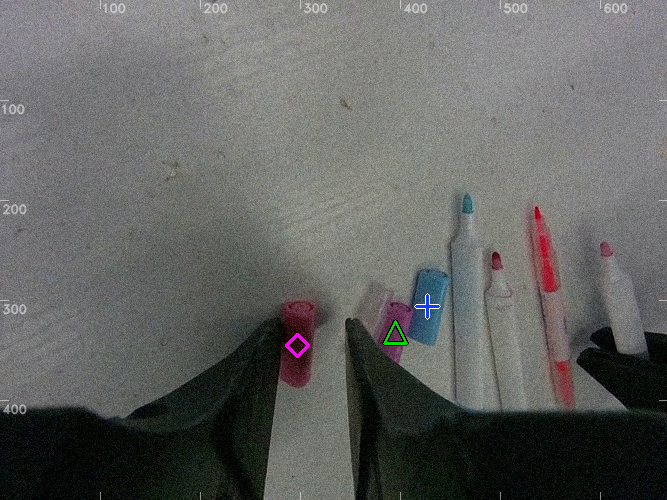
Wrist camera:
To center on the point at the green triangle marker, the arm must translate right.
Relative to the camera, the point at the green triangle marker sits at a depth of 16.5 cm.
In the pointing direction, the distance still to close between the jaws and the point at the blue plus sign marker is 1.5 cm.
